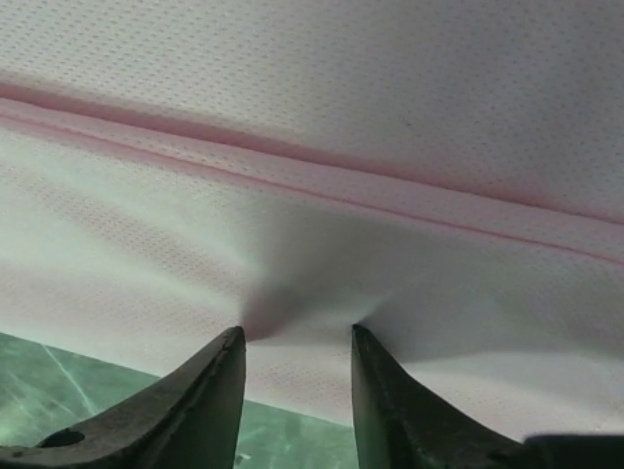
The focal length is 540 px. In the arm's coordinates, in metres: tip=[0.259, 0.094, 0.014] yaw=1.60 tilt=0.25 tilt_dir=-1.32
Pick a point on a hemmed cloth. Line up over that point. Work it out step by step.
Hemmed cloth: at (347, 83)
Where the gripper would land: (297, 337)
Offset right in the picture: about 0.009 m
Offset up in the picture: about 0.079 m
Picture right, in the arm's axes = (cos(yaw), sin(yaw)) = (cos(1.60), sin(1.60)) = (-0.029, 1.000)
Picture up, in the arm's axes = (-sin(yaw), cos(yaw)) = (-1.000, -0.029)
Move = offset right * picture right + offset up * picture up = 0.009 * (-0.029, 1.000) + 0.079 * (-1.000, -0.029) = (-0.079, 0.007) m
New position = tip + move = (0.259, 0.094) + (-0.079, 0.007) = (0.180, 0.101) m
Length of the move = sqrt((-0.079)^2 + 0.007^2) = 0.079 m
Lined up before the move (within 0.02 m)? 0.079 >= 0.02, so no
